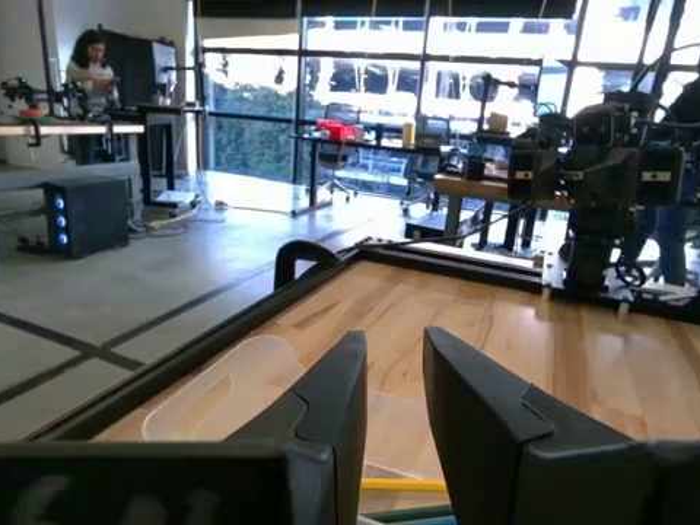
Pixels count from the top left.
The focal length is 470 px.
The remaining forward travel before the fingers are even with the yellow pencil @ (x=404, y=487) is 0.159 m.
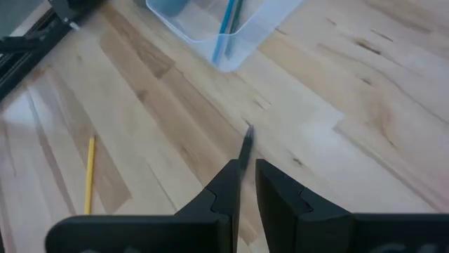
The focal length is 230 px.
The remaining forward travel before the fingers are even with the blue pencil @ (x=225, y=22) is 0.273 m.
